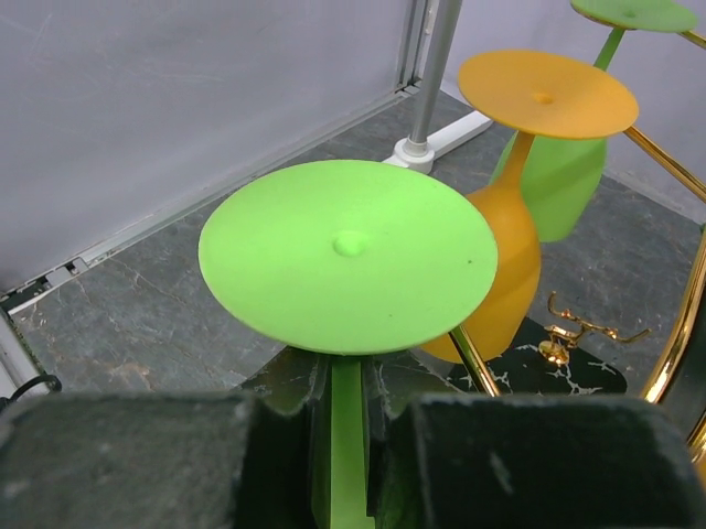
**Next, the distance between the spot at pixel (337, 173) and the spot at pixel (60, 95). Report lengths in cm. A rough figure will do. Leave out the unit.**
43

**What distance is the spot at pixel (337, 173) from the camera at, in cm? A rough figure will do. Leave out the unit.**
13

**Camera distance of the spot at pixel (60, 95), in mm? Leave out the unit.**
424

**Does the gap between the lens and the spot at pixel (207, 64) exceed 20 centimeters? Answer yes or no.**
Yes

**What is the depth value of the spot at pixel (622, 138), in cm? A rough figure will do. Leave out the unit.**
60

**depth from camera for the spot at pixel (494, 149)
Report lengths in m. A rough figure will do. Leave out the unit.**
0.66

